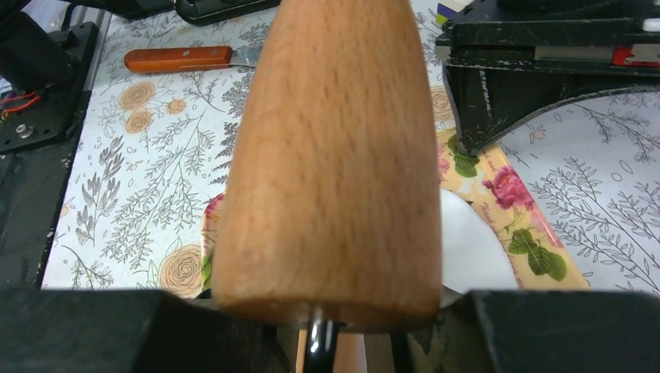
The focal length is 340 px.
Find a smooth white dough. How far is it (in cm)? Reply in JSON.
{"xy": [477, 268], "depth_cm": 20.2}
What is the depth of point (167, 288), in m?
0.233
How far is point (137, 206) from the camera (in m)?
0.273
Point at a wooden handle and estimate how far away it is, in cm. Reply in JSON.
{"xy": [145, 61], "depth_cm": 34.5}
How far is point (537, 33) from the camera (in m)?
0.140
